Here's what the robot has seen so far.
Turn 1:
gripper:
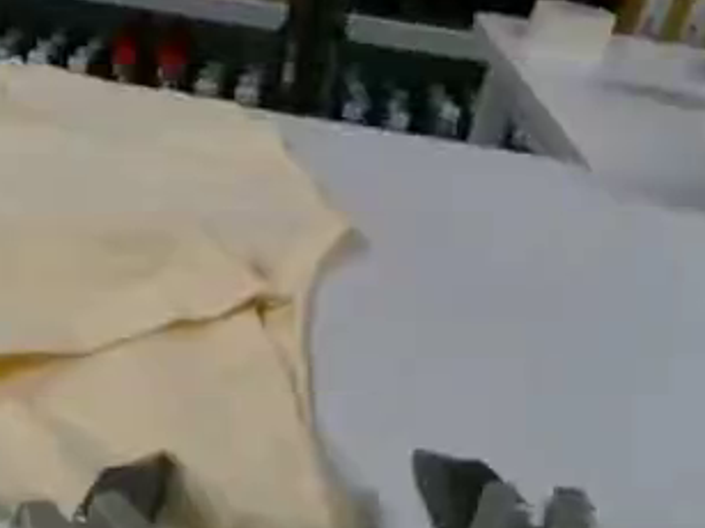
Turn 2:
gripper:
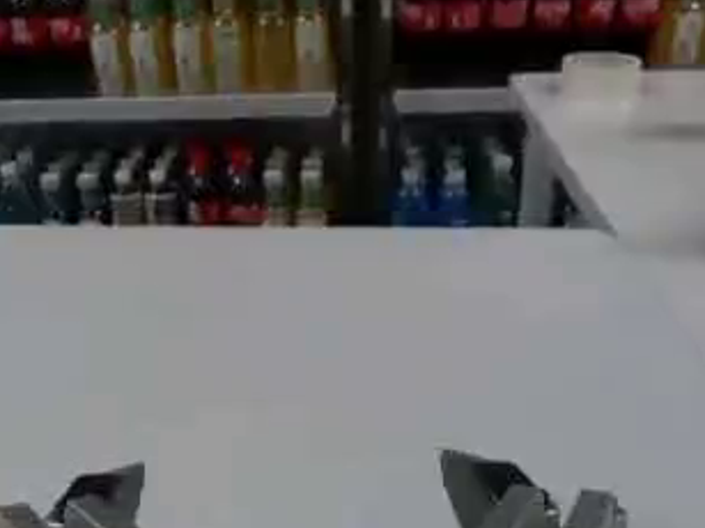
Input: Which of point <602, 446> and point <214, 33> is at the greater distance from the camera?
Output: Point <214, 33>
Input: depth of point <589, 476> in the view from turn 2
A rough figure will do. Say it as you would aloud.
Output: Three hundred seventy-three millimetres
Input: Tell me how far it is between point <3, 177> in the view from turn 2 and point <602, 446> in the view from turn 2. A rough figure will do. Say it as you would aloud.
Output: One thousand three hundred thirteen millimetres
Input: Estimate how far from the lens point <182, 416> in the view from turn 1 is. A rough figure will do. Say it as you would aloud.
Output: Two hundred forty-eight millimetres
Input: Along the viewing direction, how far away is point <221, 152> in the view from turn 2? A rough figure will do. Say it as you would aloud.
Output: One thousand four hundred forty-eight millimetres
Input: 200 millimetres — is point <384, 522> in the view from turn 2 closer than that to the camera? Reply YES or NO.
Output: NO
